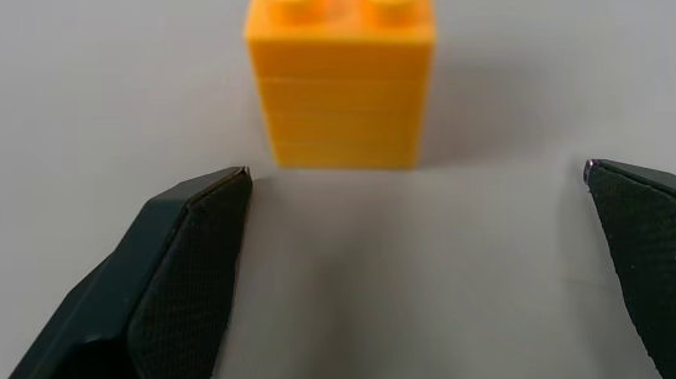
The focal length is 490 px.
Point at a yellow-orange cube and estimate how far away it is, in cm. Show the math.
Position in the image: (341, 45)
Opposite edges: (246, 41), (433, 46)
Size in pixels = sqrt((433 - 246)^2 + (46 - 41)^2) = 187 px
Real size: about 3.0 cm
Depth = focal length * real size / size in pixels = 490 * 3.0 / 187 = 7.9 cm
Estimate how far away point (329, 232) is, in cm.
9.9
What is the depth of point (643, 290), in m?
0.078
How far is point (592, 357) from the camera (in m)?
0.087
